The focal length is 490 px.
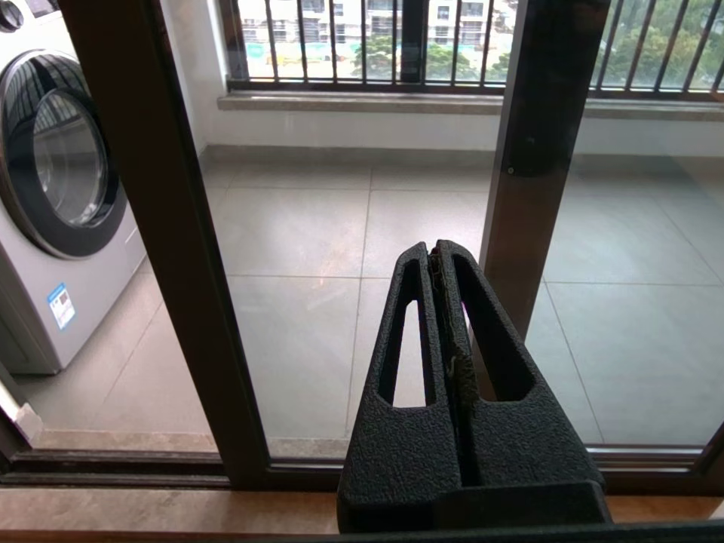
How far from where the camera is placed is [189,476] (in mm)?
1034

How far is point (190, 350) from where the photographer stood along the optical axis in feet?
2.50

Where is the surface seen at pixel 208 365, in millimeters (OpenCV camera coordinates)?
(-241, 147, 784)

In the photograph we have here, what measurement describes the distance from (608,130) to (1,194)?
1.13m

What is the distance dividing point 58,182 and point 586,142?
120.6cm

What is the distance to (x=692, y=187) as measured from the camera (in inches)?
22.16

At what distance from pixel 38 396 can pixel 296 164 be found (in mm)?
1077

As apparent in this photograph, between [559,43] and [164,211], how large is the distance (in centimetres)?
48.9

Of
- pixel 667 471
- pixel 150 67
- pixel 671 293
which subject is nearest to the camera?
pixel 150 67

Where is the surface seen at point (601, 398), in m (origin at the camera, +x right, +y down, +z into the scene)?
(0.424, 0.225, 0.838)

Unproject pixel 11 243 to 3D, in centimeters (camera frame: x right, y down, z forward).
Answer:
(-73.3, -5.8, 106.4)

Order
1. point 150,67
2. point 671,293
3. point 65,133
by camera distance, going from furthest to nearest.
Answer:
point 65,133
point 671,293
point 150,67

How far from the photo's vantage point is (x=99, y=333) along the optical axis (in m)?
1.41

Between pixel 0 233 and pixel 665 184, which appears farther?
pixel 0 233

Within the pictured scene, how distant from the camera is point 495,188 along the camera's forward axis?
0.60 meters

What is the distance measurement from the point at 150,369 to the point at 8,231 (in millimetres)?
455

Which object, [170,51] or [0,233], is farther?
[0,233]

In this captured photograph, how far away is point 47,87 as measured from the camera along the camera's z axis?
3.702 feet

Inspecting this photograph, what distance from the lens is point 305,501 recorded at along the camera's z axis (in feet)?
3.20

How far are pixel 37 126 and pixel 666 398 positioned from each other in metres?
1.39

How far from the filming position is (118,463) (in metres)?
1.07

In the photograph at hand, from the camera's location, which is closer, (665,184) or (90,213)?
(665,184)

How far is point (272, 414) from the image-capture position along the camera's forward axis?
35.72 inches
